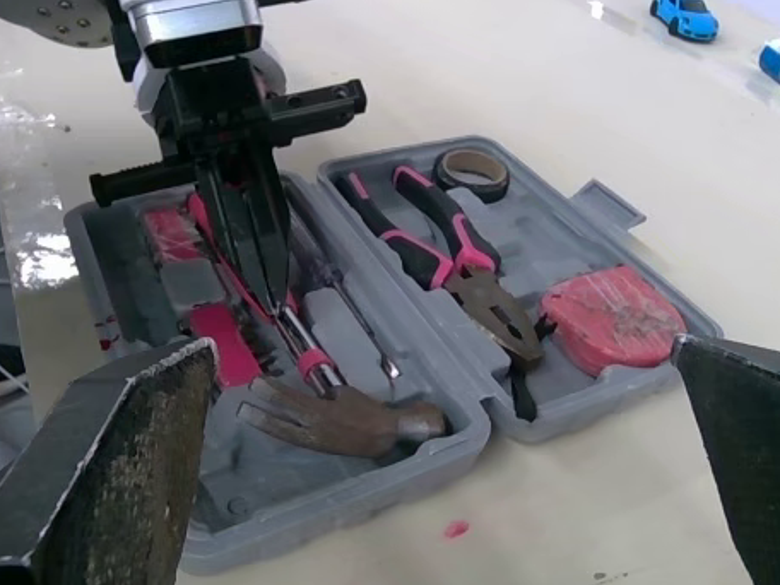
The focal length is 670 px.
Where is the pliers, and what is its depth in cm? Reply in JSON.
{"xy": [467, 276], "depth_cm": 31.4}
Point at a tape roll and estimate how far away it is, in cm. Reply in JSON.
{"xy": [474, 171], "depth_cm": 37.2}
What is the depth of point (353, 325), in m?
0.278
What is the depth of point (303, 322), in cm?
27.6
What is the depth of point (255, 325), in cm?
27.6
